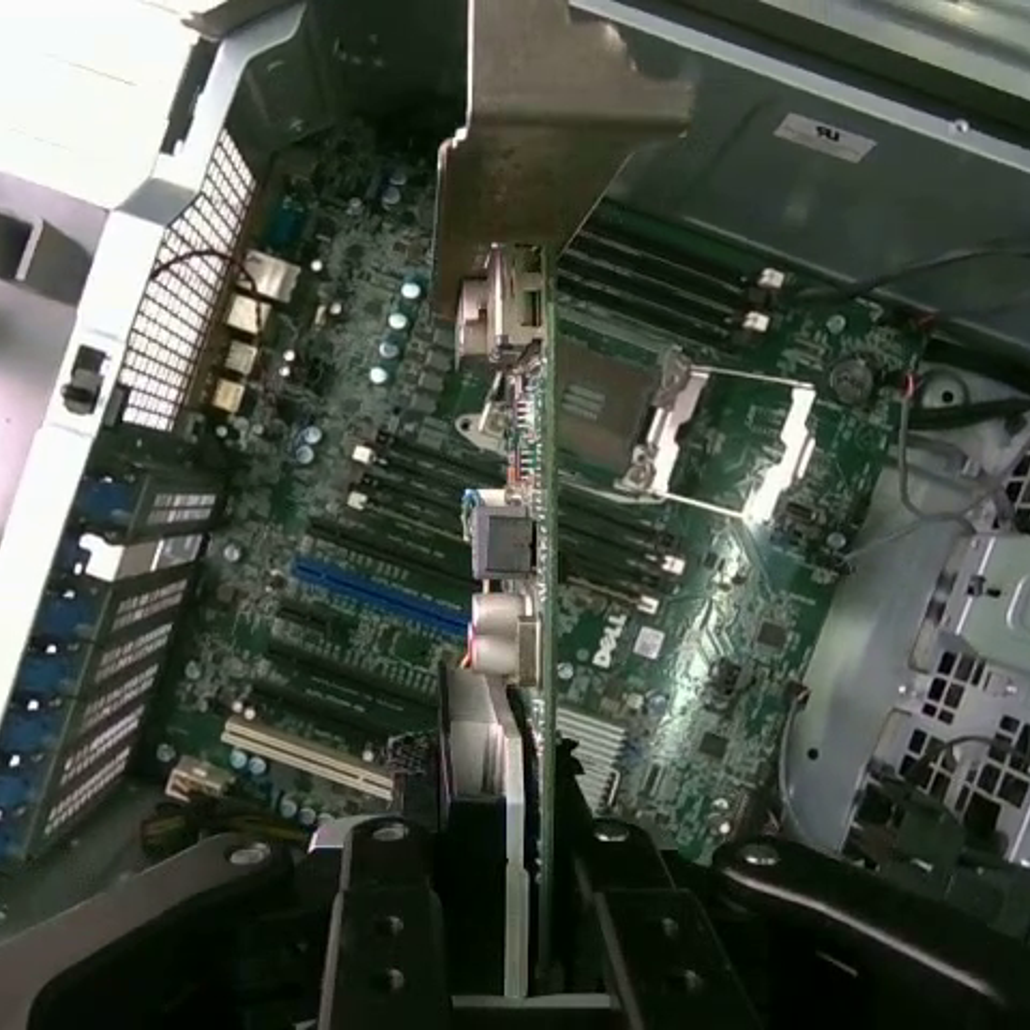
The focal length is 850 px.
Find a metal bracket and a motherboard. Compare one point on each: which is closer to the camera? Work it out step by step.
Metal bracket: pixel (558, 101), depth ≈ 9.0 cm
Motherboard: pixel (717, 413), depth ≈ 39.0 cm
Comparison: 9.0 < 39.0
Closer to the camera: metal bracket
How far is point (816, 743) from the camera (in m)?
0.409
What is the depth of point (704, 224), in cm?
38.2
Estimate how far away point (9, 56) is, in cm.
40.9
